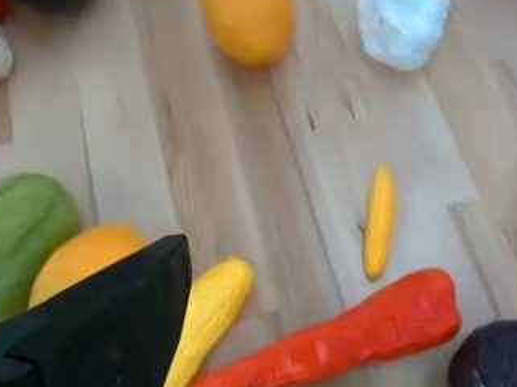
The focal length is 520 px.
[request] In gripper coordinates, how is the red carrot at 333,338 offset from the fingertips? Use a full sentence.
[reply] Expressed in the hand's own frame, the displacement to the red carrot at 333,338 is 1 millimeter left, 110 millimeters down and 114 millimeters forward.
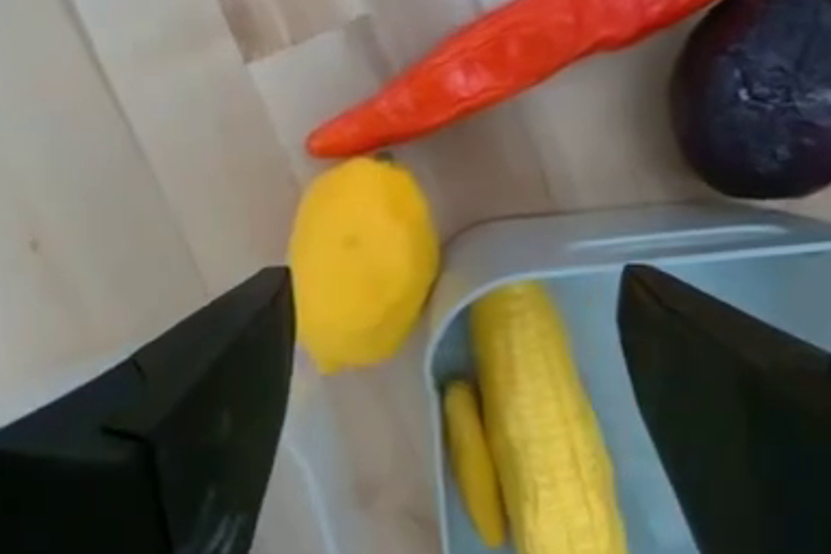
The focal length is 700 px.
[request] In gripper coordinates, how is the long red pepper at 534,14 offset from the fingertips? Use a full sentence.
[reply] Expressed in the hand's own frame, the displacement to the long red pepper at 534,14 is 31 millimeters right, 29 millimeters up and 113 millimeters forward.
